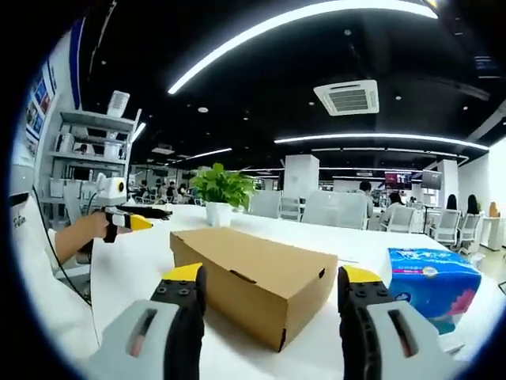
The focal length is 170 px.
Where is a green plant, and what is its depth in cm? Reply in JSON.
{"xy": [218, 185], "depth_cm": 81.8}
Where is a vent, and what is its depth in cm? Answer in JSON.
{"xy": [350, 98], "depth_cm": 202.2}
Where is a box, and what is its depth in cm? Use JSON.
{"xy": [267, 285], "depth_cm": 15.3}
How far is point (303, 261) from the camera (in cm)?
22.4
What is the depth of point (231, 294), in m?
0.178
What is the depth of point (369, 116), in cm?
267.4
